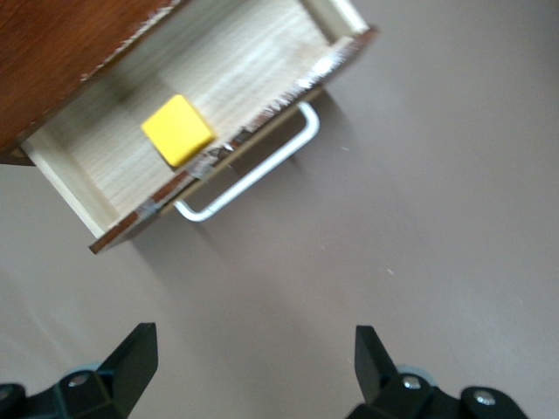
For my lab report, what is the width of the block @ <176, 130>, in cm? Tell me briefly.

From the image, the width of the block @ <176, 130> is estimated at 5.3 centimeters.

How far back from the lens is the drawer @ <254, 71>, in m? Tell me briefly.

The drawer @ <254, 71> has a depth from the camera of 0.352 meters.

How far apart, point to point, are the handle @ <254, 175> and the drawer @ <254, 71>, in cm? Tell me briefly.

Straight-line distance, the handle @ <254, 175> to the drawer @ <254, 71>: 11.1 centimeters.

